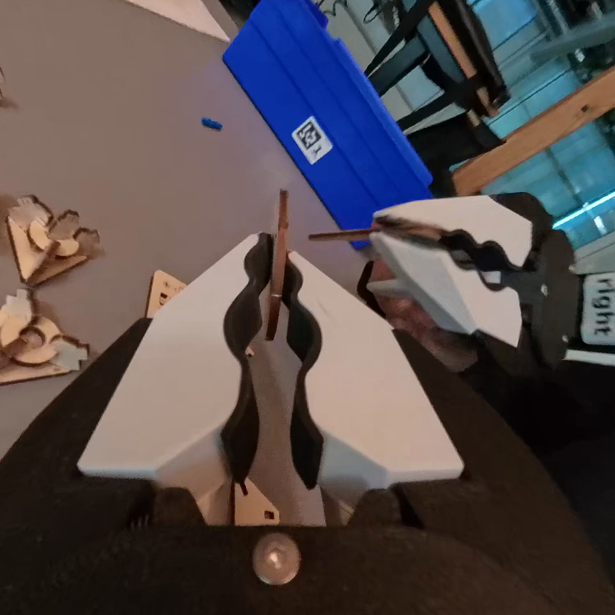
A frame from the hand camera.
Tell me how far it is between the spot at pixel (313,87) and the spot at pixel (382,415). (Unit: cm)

~40.9 centimetres

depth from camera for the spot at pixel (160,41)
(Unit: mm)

~315 millimetres

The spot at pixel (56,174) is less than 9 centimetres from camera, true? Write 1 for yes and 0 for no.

0

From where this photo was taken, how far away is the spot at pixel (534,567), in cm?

~5.7 centimetres

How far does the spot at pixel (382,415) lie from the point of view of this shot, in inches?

~3.0 inches

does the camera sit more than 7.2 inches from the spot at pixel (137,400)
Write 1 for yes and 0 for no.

0

